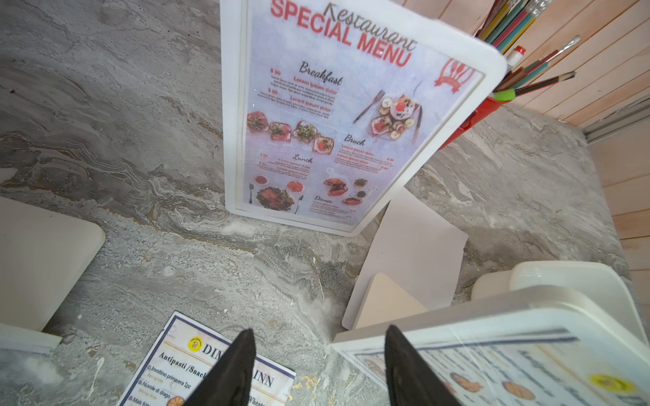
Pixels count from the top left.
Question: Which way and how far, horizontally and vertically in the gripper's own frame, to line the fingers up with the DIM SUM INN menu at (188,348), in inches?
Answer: Left: 5.0 in, then down: 5.0 in.

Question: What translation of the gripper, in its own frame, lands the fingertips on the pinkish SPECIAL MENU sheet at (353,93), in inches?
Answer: Right: 0.9 in, then up: 3.3 in, then forward: 4.1 in.

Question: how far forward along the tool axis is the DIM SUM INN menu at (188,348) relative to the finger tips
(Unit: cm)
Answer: 7.8 cm.

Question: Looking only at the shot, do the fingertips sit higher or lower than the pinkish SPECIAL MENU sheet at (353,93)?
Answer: Lower.

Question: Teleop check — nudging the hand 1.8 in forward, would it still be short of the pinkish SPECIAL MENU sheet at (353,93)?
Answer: Yes.

